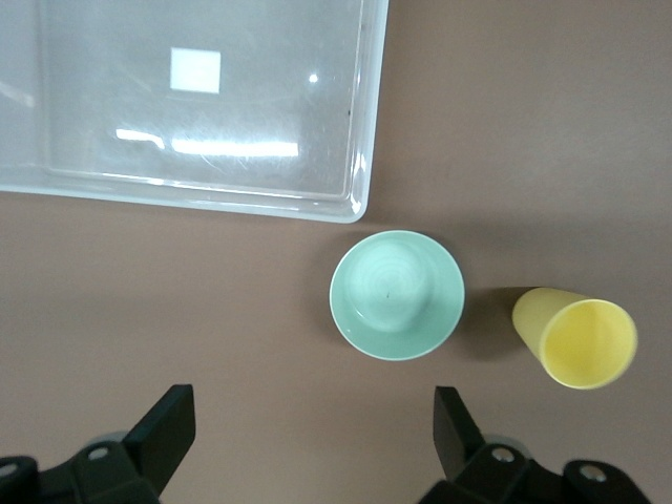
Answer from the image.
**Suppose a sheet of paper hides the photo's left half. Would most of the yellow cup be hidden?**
no

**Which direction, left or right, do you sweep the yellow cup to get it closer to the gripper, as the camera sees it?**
left

